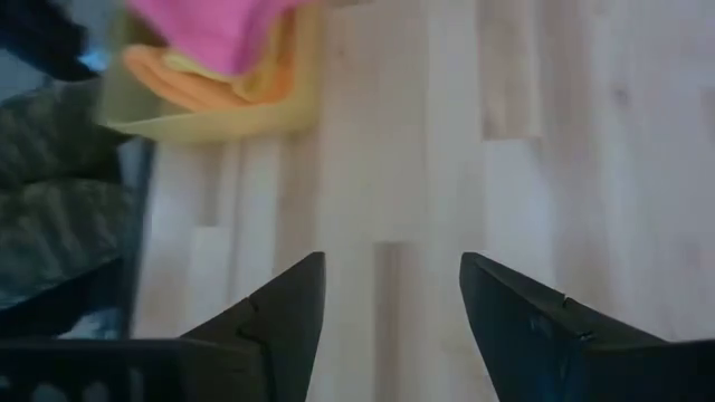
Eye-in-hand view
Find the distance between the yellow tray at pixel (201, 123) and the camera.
30.7 centimeters
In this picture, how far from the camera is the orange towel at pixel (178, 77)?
31.8 centimeters
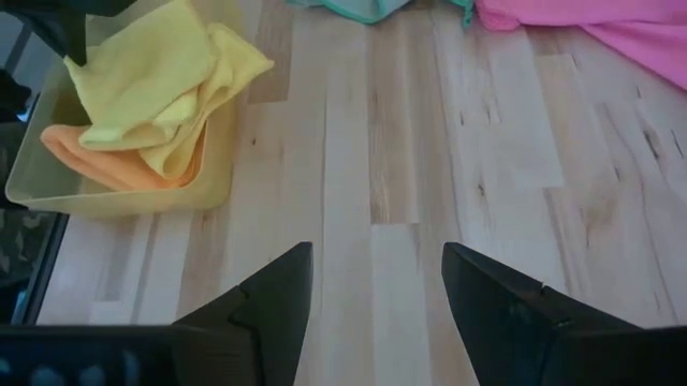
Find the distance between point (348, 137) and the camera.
35.6 centimeters
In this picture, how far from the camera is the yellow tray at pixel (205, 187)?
30.5 centimeters
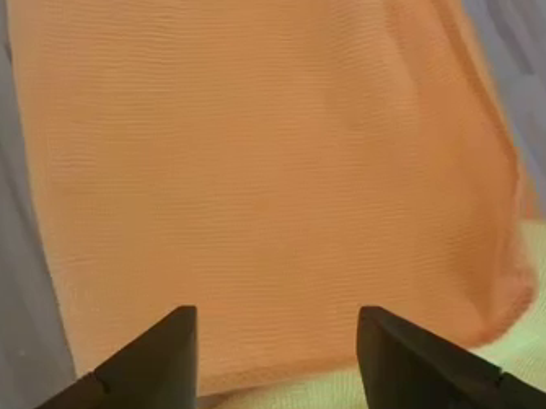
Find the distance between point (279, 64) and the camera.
22.1 centimeters
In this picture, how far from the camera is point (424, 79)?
23.5 centimeters
